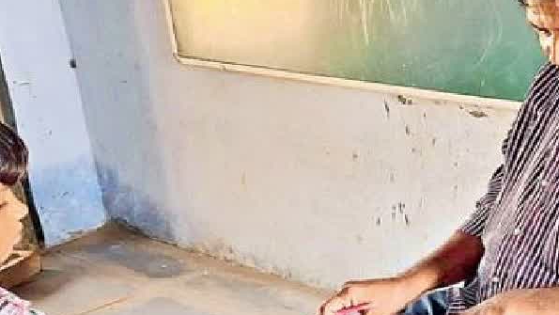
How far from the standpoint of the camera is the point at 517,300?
4.08 ft

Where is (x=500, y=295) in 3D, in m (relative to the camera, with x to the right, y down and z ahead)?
(0.32, 0.20, 1.27)

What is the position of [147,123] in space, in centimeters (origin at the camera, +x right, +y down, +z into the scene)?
(-52, -13, 363)

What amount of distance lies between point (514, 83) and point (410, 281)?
96 cm

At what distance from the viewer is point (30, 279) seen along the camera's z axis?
3.53m

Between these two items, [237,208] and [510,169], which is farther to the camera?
[237,208]

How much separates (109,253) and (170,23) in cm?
102

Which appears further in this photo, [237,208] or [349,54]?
[237,208]

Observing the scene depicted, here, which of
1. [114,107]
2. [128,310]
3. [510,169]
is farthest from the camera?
[114,107]

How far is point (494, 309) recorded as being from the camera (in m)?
1.25

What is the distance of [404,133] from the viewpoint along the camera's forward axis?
2.65m

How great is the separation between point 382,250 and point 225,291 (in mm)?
656

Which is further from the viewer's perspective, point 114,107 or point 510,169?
point 114,107

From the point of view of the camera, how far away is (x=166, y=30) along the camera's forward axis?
133 inches

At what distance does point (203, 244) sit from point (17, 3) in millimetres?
1173

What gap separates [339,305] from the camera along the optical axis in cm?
147

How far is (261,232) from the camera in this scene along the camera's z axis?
3.31 m

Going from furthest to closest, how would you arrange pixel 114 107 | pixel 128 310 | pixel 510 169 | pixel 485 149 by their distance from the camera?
pixel 114 107, pixel 128 310, pixel 485 149, pixel 510 169

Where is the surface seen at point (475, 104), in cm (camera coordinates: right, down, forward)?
(53, -14, 241)

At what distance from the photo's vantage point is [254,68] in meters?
3.06

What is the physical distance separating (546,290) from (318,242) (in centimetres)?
187

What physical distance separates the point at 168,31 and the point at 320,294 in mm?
1104

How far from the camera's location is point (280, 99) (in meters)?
3.03
